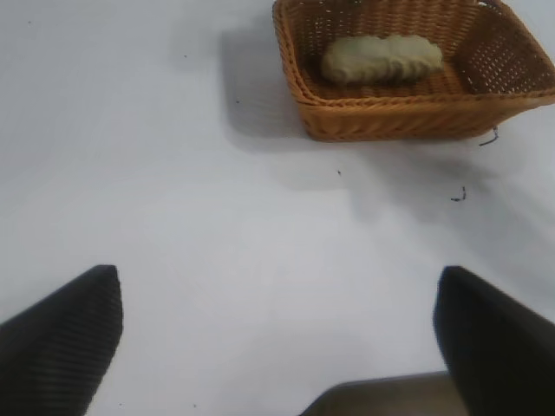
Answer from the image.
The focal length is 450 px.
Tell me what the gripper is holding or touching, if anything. Nothing that can be seen.
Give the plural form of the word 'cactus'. Cacti or cactuses.
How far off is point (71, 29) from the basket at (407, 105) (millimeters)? 388 millimetres.
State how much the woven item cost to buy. I can't tell its price from the photo.
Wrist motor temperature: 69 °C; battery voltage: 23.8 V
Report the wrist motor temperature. The wrist motor temperature is 69 °C.
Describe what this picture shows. A brown woven basket with a pale, lumpy, elongated object inside sits on a white surface, with dark gripper fingers at the lower corners and part of a brownish object at the bottom edge.
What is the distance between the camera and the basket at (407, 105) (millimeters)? 385 millimetres.
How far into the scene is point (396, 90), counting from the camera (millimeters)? 491 millimetres.
